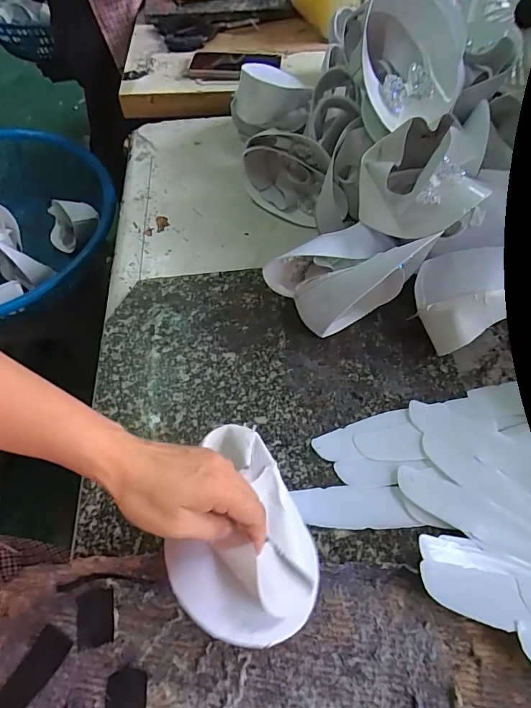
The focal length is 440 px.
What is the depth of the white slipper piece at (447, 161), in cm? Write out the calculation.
Endpoints: (417, 119), (417, 239)
Physical size ≈ 12.5 cm
Apparent size = 239 - 119 = 120 px
Depth = focal length * physical size / apparent size = 440 * 12.5 / 120 = 45.8 cm
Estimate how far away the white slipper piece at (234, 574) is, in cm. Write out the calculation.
Endpoints: (243, 425), (243, 647)
Physical size ≈ 16.7 cm
Apparent size = 647 - 425 = 222 px
Depth = focal length * physical size / apparent size = 440 * 16.7 / 222 = 33.1 cm
